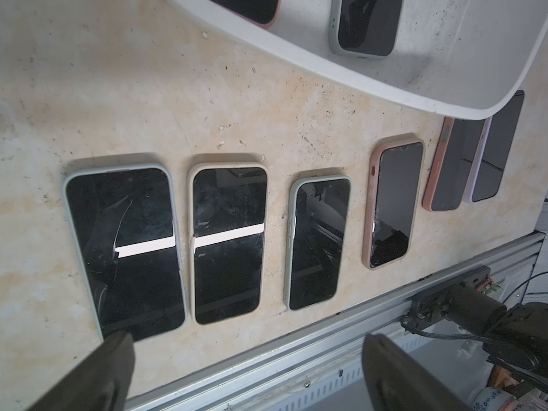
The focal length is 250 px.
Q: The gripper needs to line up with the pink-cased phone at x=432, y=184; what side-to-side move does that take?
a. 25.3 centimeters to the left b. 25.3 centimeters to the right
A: b
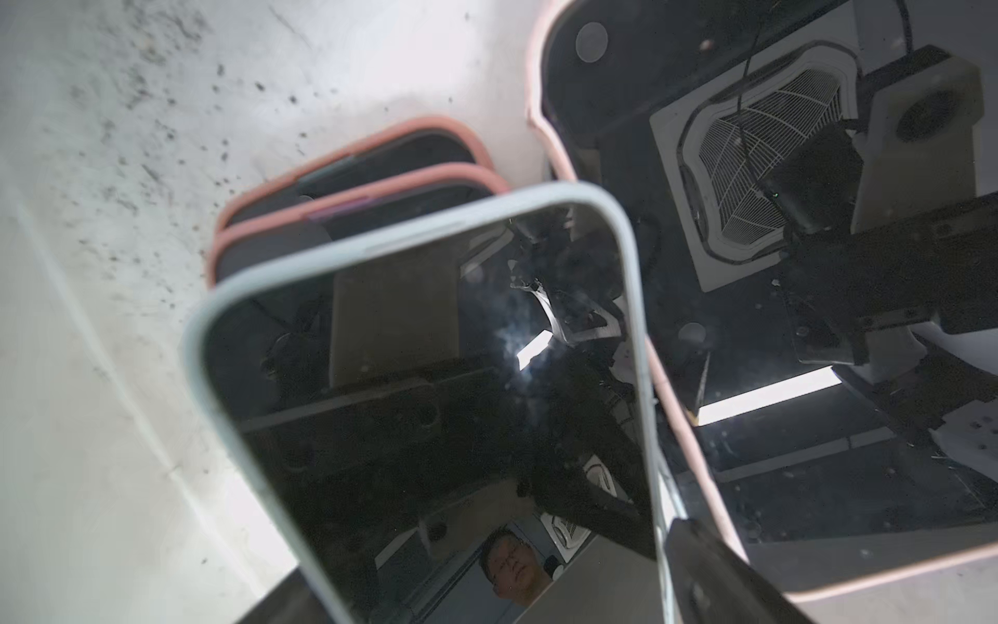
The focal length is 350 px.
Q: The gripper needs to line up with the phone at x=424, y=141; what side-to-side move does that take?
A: 2.0 centimeters to the left
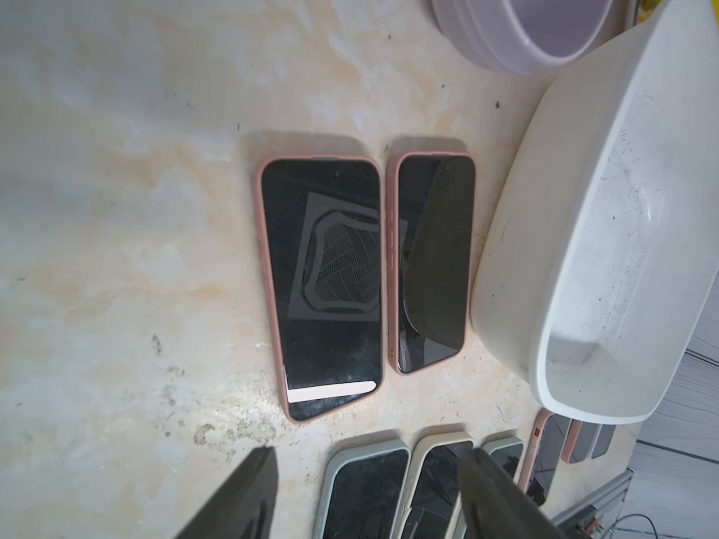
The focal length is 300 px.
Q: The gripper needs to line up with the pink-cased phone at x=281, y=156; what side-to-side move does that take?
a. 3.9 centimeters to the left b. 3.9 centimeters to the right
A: a
